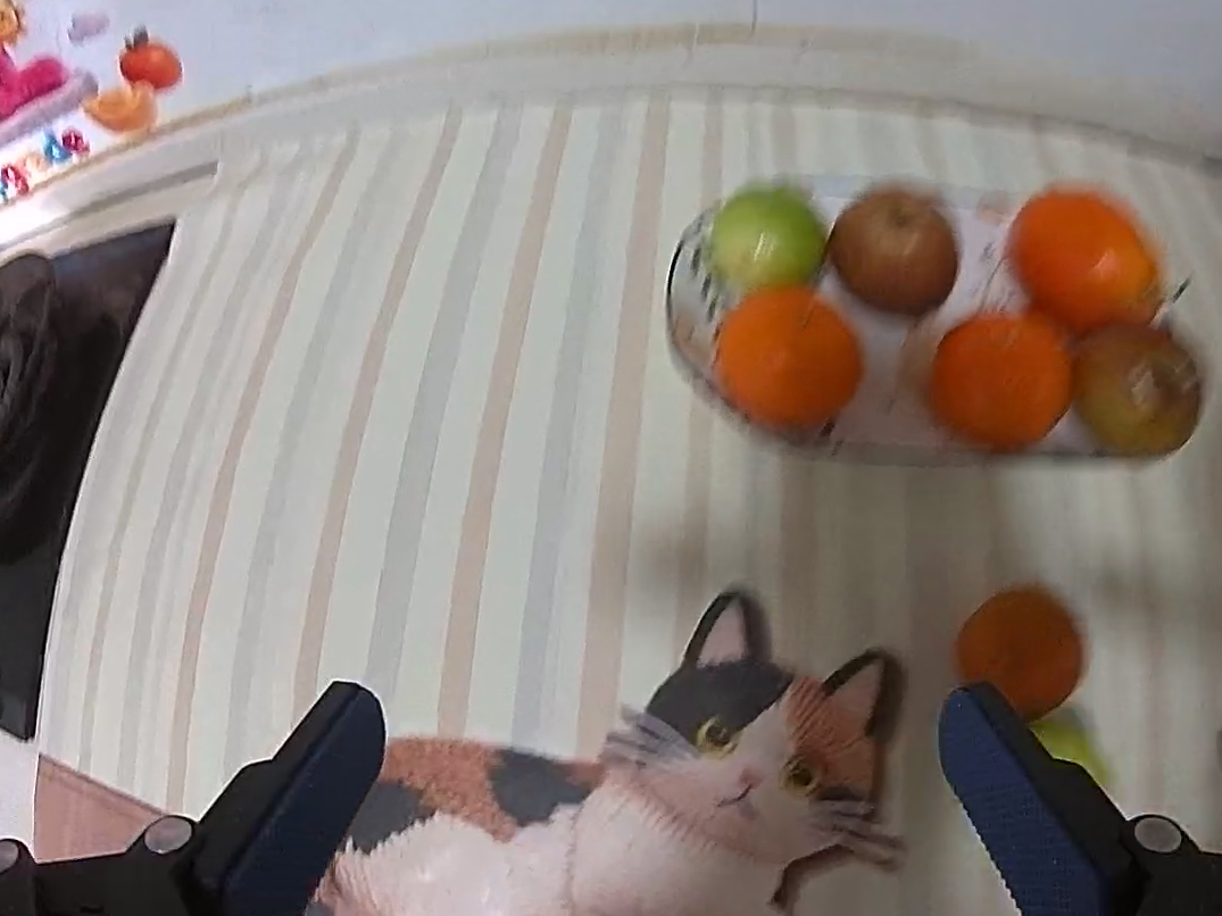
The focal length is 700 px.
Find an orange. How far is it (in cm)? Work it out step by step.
Location: (788, 356)
Edges: (734, 307), (839, 412)
Size in the image = √((839 − 734)² + (412 − 307)²) = 148 px
True size ≈ 6.1 cm
Distance = focal length × true size / size in the image = 700 × 6.1 / 148 = 28.9 cm
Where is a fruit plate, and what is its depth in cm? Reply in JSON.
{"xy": [889, 423], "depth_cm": 30.6}
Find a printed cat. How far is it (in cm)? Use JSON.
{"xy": [484, 858], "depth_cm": 26.2}
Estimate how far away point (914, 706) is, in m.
0.273
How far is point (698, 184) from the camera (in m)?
0.382
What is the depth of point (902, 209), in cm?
28.1
